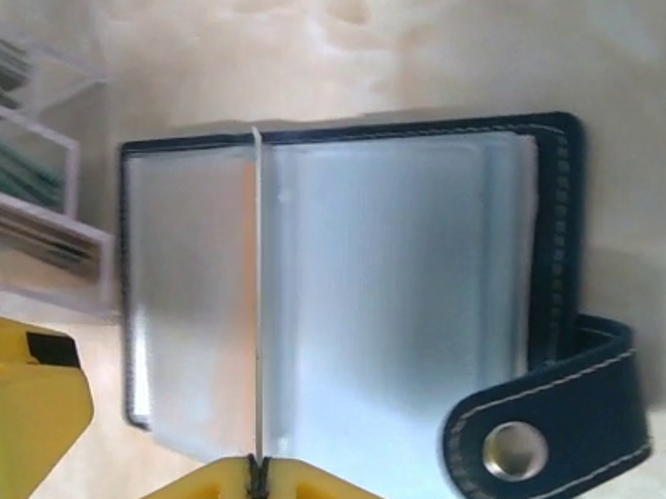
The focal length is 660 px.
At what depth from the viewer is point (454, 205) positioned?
5.89 inches

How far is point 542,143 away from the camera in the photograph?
0.456ft

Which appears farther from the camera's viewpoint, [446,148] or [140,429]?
[140,429]

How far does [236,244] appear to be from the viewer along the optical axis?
19.0 cm

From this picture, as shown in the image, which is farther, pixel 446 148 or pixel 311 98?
pixel 311 98

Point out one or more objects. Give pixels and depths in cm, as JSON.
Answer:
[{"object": "card holder", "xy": [552, 205], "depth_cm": 13.8}]

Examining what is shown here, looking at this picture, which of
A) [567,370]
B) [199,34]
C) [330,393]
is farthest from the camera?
[199,34]

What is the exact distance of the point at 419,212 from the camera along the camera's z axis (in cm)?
15.5

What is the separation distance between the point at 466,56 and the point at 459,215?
37 mm

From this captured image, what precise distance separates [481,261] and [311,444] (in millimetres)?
70

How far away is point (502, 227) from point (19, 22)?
0.250 m

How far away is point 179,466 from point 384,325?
0.362 ft

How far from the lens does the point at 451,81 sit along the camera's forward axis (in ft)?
0.515

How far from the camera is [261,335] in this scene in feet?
0.611

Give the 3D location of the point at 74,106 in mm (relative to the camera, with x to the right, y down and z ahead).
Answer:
(-104, -58, 256)

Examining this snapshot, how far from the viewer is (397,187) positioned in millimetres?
159

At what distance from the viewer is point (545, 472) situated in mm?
117

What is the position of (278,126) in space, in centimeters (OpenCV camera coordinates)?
(-1.6, -3.6, 19.1)
